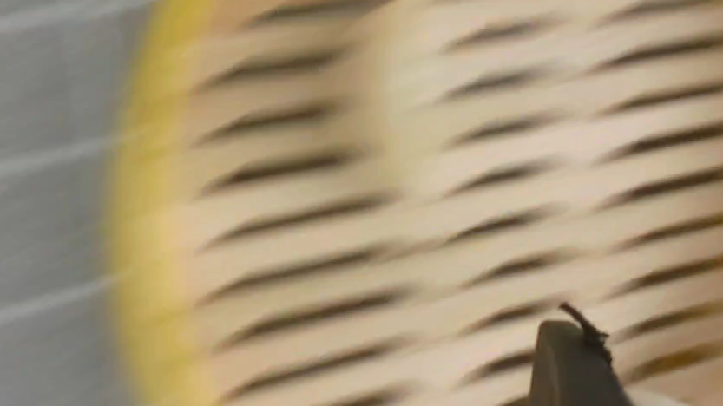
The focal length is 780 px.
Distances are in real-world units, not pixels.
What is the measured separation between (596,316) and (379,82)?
0.10 meters

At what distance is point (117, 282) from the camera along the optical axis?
242mm

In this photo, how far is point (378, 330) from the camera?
0.769 feet

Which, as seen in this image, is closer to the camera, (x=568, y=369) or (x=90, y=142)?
(x=568, y=369)

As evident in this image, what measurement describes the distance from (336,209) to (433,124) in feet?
0.13

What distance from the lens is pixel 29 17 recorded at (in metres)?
0.24

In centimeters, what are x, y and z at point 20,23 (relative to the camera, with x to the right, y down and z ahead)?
(-10.2, -5.4, 23.6)

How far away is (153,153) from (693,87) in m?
0.17

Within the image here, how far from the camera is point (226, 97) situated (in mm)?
222

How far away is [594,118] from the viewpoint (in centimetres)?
25.2

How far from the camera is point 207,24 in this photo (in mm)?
220

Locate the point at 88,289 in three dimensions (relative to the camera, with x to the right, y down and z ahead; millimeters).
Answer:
(-83, 26, 241)

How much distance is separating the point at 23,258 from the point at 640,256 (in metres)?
0.19

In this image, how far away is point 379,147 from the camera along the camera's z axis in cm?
23.4

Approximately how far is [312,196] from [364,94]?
3.4cm

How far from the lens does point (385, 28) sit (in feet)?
0.76

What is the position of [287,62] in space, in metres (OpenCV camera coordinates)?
(-0.021, -0.041, 0.227)

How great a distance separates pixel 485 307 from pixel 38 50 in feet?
0.51

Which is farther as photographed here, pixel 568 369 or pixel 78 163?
pixel 78 163

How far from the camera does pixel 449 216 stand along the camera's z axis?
9.40 inches

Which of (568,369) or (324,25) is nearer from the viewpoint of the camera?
(568,369)
